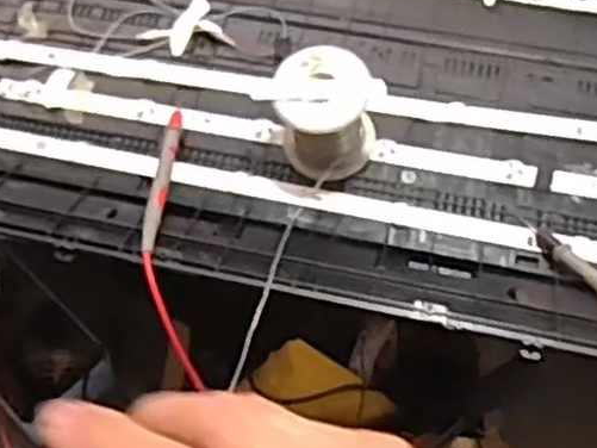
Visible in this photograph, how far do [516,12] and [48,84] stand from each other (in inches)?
13.62

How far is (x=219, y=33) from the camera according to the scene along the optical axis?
25.21 inches

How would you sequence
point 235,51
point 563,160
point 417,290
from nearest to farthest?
point 417,290, point 563,160, point 235,51

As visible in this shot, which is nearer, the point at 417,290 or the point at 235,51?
the point at 417,290

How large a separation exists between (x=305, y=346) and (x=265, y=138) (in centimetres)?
17.8

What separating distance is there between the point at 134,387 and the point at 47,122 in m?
0.284

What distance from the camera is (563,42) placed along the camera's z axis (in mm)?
624

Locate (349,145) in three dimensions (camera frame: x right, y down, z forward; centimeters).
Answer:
(3.4, -5.3, 58.0)

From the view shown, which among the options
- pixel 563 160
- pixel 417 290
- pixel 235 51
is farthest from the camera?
pixel 235 51

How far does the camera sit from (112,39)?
2.114ft

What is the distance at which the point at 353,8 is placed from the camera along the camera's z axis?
0.647m

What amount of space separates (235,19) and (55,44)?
13.4 centimetres

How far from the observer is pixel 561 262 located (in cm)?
53.5

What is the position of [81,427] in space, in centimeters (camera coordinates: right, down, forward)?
(-6.3, 5.8, 26.0)

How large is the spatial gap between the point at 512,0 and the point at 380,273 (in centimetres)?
25.0

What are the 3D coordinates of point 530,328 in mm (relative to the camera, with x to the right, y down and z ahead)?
(130, 58, 493)

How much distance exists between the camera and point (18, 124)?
0.612 metres

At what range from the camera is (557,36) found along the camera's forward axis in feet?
2.051

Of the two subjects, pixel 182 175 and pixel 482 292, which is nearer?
pixel 482 292

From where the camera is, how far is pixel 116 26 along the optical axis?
2.134 feet

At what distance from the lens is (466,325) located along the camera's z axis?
0.499 meters

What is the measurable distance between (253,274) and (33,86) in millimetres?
238

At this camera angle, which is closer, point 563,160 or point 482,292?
point 482,292
